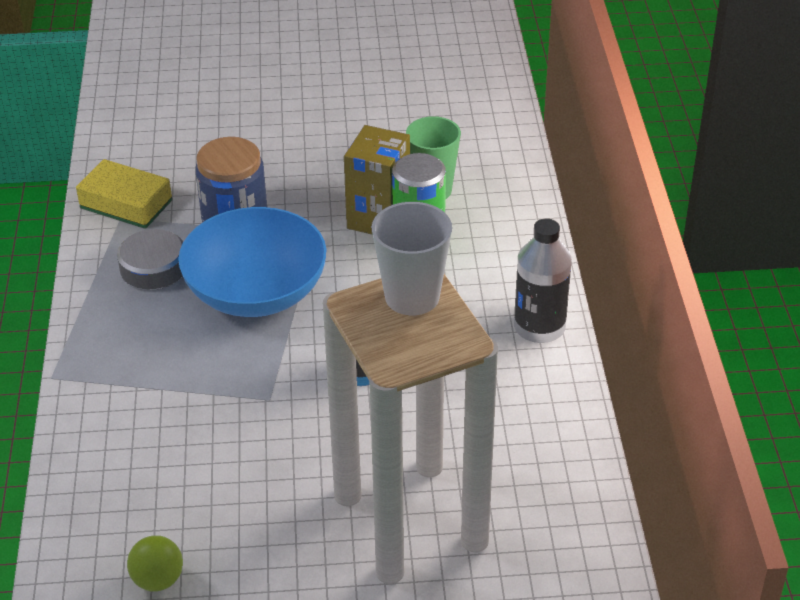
**Question:** How far would I have to move to get from the spot at (141, 25) to the jar at (229, 176) in a straight line (metres)?
**Answer:** roughly 0.55 metres

**Question:** How far would I have to move to get from the can at (150, 259) to the sponge at (124, 193) in a straight line (metres)?
**Answer:** roughly 0.14 metres

**Question:** How far would I have to move to get from the spot at (718, 225) to the bottle at (542, 284) in a straight line (metres)?
**Answer:** roughly 1.21 metres

**Question:** How far would I have to move to get from the spot at (582, 272) to the spot at (103, 366) in a straight line (metres)?
**Answer:** roughly 0.84 metres

**Question:** How far would I have to move to get from the spot at (418, 445) to the spot at (318, 238) in a straight line (metres)?
**Answer:** roughly 0.36 metres

**Question:** For this image, determine the depth of the jar at (229, 176). In metres, please.
**Answer:** roughly 1.92 metres

